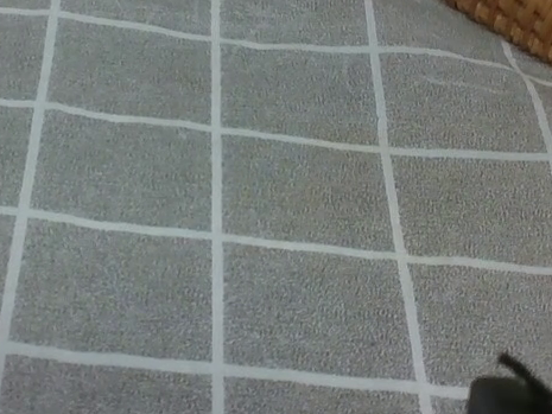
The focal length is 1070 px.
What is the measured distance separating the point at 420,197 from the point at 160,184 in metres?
0.071

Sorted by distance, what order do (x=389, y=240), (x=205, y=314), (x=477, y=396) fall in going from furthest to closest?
1. (x=389, y=240)
2. (x=205, y=314)
3. (x=477, y=396)

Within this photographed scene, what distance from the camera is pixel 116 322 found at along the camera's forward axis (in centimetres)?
24.2

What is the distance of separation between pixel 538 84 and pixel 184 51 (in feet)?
0.363

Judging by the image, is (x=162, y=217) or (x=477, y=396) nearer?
(x=477, y=396)

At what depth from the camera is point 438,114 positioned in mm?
316

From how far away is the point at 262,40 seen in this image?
323mm

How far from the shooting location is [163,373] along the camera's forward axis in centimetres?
23.6

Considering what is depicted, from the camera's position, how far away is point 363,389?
24.5 cm

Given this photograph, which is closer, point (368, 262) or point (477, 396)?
point (477, 396)

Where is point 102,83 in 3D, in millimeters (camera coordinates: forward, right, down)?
(295, -48, -34)

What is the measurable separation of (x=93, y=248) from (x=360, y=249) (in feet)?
0.222

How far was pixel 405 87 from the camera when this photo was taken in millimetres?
322

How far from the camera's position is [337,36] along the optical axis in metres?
0.332

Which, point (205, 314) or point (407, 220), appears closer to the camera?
point (205, 314)

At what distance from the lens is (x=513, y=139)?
0.316m

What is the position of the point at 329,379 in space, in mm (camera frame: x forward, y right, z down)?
(245, 12, 39)

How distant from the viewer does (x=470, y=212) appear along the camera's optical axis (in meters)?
0.291

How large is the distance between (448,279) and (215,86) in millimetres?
87

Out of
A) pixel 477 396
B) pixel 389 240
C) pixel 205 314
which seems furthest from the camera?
pixel 389 240

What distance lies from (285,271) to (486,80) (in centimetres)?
10.8

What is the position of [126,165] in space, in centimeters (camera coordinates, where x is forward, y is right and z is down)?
(27.6, -3.9, -1.1)
